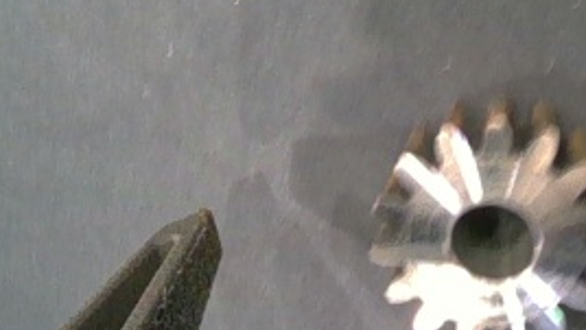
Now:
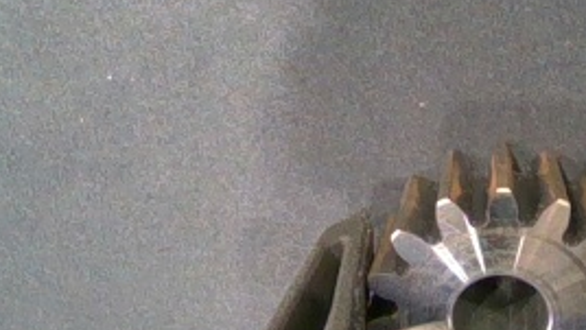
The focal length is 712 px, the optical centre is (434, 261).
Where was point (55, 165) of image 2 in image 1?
[120, 136]
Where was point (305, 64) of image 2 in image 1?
[338, 37]
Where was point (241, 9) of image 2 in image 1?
out of view
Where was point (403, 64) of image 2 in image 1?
[424, 33]
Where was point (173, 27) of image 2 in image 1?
[224, 8]
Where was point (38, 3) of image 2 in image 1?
out of view
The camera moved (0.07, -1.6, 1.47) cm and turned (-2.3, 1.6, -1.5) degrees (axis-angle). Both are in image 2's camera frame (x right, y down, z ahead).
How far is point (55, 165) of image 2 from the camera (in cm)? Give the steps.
Match in image 1: (120, 136)
Lens distortion: small
Corrected for the turn = (120, 136) rotated by (2.3, -1.6, 1.5) degrees = (97, 96)
Shift in y = 96 − 165 = -69 px
Pixels from centre = 96 − 261 = -165 px
Depth = (focal length × move down − pixels from centre × move ahead) / shift = (712 × (-1.6) − (-165) × 1.47) / (-69) = (-1139.2 − (-242.55)) / (-69) = -896.65 / (-69) = 13.0 cm
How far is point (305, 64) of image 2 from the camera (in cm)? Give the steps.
Match in image 1: (338, 37)
Lens distortion: small
Corrected for the turn = (338, 37) rotated by (2.3, -1.6, 1.5) degrees = (323, 1)
Shift in y = 1 − 64 = -63 px
Pixels from centre = 1 − 261 = -260 px
Depth = (focal length × move down − pixels from centre × move ahead) / shift = (712 × (-1.6) − (-260) × 1.47) / (-63) = (-1139.2 − (-382.2)) / (-63) = -757 / (-63) = 12.0 cm
